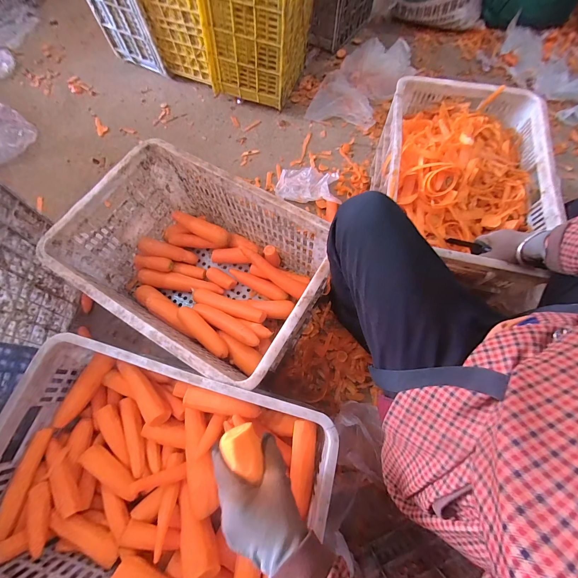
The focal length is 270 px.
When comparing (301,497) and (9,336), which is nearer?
(301,497)

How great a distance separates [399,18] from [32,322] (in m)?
1.708

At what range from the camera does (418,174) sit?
1.953ft

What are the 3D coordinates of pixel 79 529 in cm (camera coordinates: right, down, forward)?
(-34.9, 40.0, 45.5)

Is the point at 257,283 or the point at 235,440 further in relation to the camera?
the point at 257,283

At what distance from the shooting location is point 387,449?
0.393 meters

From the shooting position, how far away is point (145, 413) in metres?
0.494

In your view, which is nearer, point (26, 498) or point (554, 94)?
point (26, 498)

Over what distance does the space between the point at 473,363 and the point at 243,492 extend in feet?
0.980

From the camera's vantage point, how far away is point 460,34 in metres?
1.176

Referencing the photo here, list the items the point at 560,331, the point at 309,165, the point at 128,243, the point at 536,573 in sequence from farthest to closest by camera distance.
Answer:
1. the point at 309,165
2. the point at 128,243
3. the point at 560,331
4. the point at 536,573

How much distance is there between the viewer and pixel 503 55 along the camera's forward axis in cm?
113.2

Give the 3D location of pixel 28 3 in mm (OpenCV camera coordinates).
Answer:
(-1228, -1347, 1291)

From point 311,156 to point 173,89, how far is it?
0.663m

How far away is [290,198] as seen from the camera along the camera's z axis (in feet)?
2.893

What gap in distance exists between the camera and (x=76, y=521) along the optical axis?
458 mm

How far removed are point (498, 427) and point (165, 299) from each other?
26.52 inches

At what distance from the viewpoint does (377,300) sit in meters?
0.378

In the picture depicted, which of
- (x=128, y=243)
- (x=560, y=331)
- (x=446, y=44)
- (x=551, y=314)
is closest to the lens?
(x=560, y=331)

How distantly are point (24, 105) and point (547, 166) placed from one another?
68.78 inches

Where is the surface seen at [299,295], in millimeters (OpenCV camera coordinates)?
(27, 17, 727)

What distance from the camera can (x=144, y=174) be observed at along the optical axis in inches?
26.03

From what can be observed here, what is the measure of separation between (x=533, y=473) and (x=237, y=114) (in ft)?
4.005
